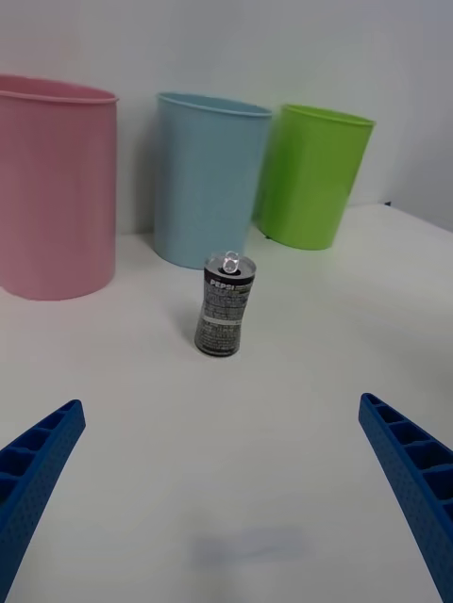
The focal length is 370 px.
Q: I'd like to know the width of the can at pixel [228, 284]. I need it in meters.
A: It's about 0.040 meters across.
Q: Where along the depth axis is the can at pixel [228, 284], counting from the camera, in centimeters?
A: I'd say 34.8 centimeters.
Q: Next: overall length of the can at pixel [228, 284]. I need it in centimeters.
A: That's around 11.1 centimeters.
